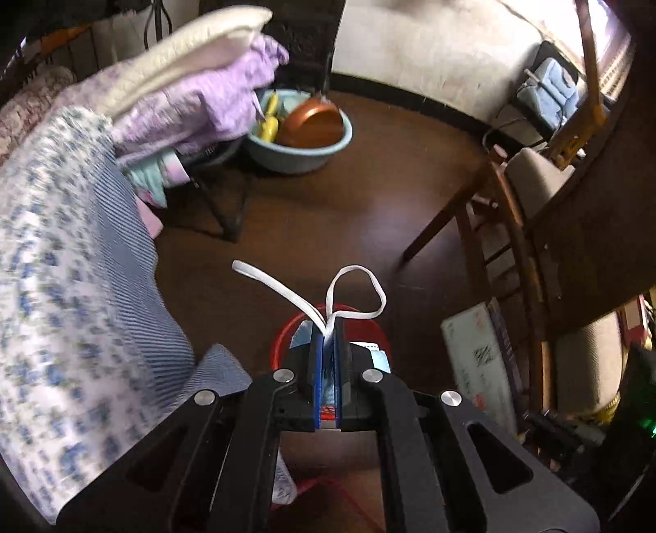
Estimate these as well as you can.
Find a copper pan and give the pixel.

(314, 127)

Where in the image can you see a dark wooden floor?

(328, 213)

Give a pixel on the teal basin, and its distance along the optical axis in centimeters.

(299, 152), 66.2 cm

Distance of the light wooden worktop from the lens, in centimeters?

I don't see a light wooden worktop.

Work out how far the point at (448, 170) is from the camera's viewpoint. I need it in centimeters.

102.2 cm.

